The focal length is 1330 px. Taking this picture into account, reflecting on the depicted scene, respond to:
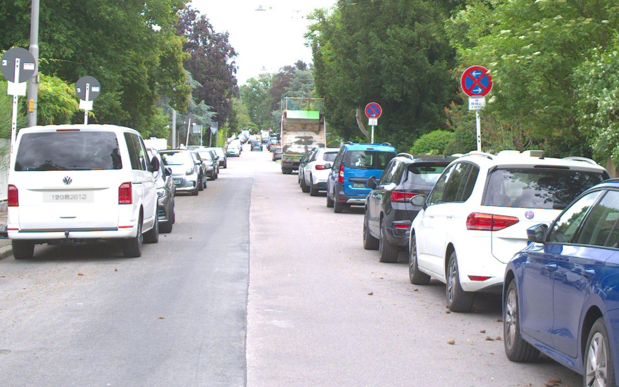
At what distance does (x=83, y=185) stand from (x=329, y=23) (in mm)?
49247

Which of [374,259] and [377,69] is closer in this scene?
[374,259]

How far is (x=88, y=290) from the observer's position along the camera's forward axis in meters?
15.1

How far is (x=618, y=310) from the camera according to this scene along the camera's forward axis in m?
7.51

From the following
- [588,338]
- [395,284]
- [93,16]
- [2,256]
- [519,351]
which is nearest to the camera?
[588,338]

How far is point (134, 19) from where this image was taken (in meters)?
37.3

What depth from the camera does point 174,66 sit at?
52.1 metres

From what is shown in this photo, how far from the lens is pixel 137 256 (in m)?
19.4

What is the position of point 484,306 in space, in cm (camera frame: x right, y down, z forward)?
(179, 116, 1369)

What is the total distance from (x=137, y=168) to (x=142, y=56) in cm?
2947

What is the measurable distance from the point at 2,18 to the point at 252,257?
21325 millimetres

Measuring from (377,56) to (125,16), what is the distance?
22.1m

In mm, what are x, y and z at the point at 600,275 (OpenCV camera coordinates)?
(1747, 486, 8012)

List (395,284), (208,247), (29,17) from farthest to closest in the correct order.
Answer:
(29,17) → (208,247) → (395,284)

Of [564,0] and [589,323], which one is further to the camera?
[564,0]

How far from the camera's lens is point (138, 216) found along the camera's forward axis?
1884 centimetres

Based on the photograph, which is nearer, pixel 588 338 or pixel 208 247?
pixel 588 338

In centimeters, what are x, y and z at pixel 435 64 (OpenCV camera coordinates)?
(542, -551, 5728)

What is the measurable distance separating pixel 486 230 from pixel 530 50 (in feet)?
35.9

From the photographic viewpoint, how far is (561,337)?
8.90 m

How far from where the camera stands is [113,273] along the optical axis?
56.4 feet

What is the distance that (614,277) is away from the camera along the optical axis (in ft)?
25.4

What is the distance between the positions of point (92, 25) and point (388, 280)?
2488cm
